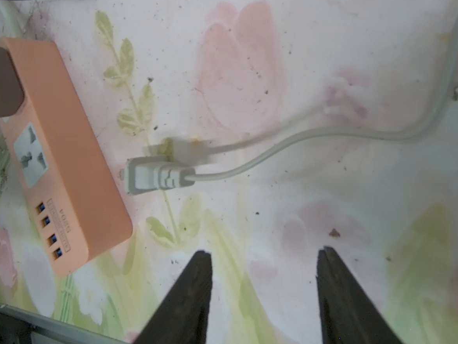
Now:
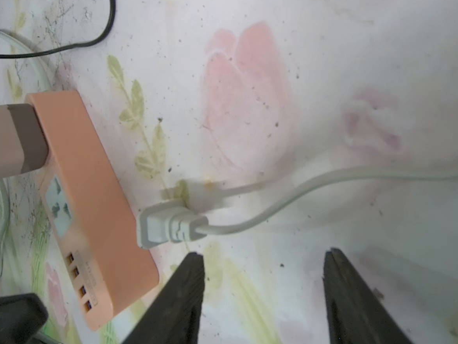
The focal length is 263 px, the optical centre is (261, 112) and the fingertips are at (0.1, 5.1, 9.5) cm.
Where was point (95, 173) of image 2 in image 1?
[73, 126]
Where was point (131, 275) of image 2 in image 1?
[106, 225]
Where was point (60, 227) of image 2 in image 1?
[30, 177]
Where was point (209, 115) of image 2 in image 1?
[202, 79]
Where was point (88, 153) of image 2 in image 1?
[65, 106]
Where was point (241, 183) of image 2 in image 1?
[228, 141]
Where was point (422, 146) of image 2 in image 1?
[382, 117]
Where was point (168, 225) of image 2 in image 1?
[157, 174]
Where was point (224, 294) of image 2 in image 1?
[199, 241]
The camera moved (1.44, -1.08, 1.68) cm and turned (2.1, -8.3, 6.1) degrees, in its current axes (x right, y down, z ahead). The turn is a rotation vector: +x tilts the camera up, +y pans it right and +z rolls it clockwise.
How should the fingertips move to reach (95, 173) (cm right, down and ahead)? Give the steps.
Same point in image 1: (73, 126)
Lens distortion: small
Corrected for the turn = (73, 126) rotated by (-2.1, 8.3, -6.1) degrees = (128, 150)
Disparity in x = 128 - 95 = 33 px
Pixels from centre = 128 - 261 = -133 px
Depth = (focal length × move right - pixels from centre × move ahead) / disparity = (263 × 1.44 - (-133) × 1.68) / 33 = (378.72 - (-223.44)) / 33 = 602.16 / 33 = 18.2 cm
Right of the camera ≈ -11.5 cm
Down from the camera ≈ 4.0 cm
From the fingertips = (right, down, depth) - fingertips = (-11.5, 4.0, 18.2) - (0.1, 5.1, 9.5) = (-11.6, -1.1, 8.7) cm
Is that point where the fingertips would close? no
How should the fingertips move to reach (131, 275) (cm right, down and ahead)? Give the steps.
Same point in image 1: (106, 225)
Lens distortion: small
Corrected for the turn = (106, 225) rotated by (-2.1, 8.3, -6.1) degrees = (164, 242)
Disparity in x = 164 - 131 = 33 px
Pixels from centre = 164 - 261 = -97 px
Depth = (focal length × move right - pixels from centre × move ahead) / disparity = (263 × 1.44 - (-97) × 1.68) / 33 = (378.72 - (-162.96)) / 33 = 541.68 / 33 = 16.4 cm
Right of the camera ≈ -8.1 cm
Down from the camera ≈ 9.5 cm
From the fingertips = (right, down, depth) - fingertips = (-8.1, 9.5, 16.4) - (0.1, 5.1, 9.5) = (-8.2, 4.4, 6.9) cm
Is that point where the fingertips would close? no
